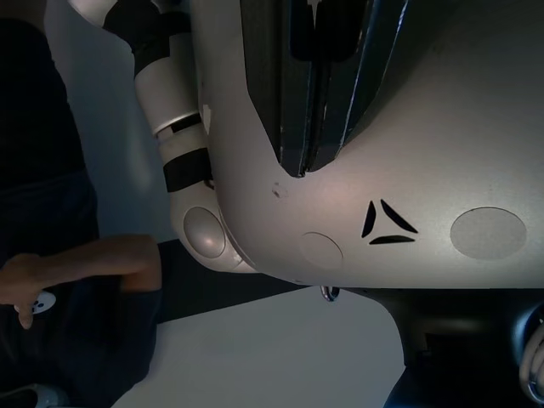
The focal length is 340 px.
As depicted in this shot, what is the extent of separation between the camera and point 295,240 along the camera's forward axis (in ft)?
0.46

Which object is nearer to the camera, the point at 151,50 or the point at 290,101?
the point at 290,101

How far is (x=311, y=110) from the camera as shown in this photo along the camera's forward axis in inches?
2.96

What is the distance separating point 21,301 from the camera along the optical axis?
0.62 m

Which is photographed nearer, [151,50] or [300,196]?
[300,196]

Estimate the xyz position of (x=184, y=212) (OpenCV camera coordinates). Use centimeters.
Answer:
(-5.9, 0.3, 22.5)

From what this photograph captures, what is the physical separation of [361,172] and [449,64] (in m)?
0.04

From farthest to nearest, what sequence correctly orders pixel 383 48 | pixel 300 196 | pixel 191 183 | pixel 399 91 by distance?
pixel 191 183, pixel 300 196, pixel 399 91, pixel 383 48

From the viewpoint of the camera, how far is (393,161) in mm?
102

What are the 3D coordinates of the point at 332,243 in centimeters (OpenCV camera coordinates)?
(2.3, 1.3, 12.7)

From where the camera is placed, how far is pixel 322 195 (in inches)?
4.72

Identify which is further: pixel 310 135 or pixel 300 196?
pixel 300 196

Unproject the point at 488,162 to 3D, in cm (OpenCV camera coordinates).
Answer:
(5.9, -1.3, 9.1)

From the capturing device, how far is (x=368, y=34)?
6.1 centimetres

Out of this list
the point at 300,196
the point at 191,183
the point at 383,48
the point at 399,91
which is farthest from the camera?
the point at 191,183

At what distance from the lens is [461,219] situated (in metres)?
0.10

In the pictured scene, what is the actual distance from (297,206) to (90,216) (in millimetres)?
880

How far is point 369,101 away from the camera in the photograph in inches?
2.87

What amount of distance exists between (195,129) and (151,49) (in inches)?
2.91

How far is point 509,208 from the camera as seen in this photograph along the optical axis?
94 mm

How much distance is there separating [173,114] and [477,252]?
0.660 ft
